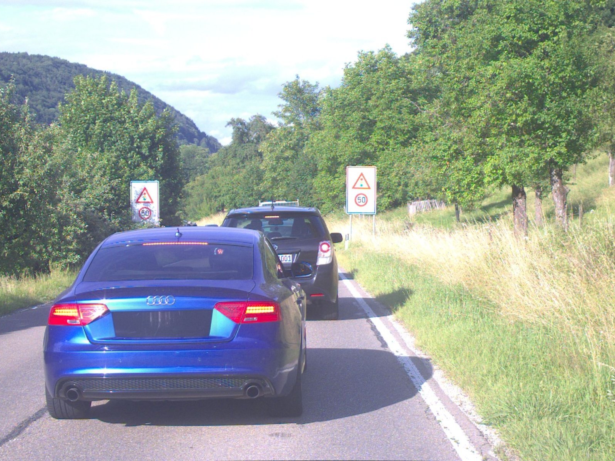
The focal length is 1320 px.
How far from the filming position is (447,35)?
34.7 meters

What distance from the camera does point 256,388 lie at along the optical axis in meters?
8.58

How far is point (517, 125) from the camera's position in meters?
28.6

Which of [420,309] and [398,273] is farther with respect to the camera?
[398,273]

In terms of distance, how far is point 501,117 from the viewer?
94.9 feet

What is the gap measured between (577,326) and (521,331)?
76 centimetres

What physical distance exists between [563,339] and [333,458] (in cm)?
433

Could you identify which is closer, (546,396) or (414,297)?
(546,396)

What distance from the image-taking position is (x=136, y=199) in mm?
61042

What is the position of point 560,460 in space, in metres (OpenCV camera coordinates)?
(1.45, 1.31, 7.55)

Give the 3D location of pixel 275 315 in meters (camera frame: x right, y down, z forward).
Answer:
(-0.21, 0.56, 8.69)

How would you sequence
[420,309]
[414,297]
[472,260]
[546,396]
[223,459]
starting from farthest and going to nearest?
[472,260] → [414,297] → [420,309] → [546,396] → [223,459]

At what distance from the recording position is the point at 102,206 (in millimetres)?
56032

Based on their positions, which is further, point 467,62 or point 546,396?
point 467,62

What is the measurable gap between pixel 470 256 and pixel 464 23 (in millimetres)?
12612

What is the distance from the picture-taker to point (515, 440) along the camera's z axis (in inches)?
346

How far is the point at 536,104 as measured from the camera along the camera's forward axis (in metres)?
27.6

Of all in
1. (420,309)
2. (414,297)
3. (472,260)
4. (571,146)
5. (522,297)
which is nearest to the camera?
(522,297)

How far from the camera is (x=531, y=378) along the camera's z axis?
35.5 feet

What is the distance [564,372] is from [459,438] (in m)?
2.43

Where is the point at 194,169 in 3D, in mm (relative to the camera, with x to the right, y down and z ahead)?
(-5637, -3015, 65892)

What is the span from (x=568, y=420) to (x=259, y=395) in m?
2.17

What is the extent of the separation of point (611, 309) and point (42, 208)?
26260mm
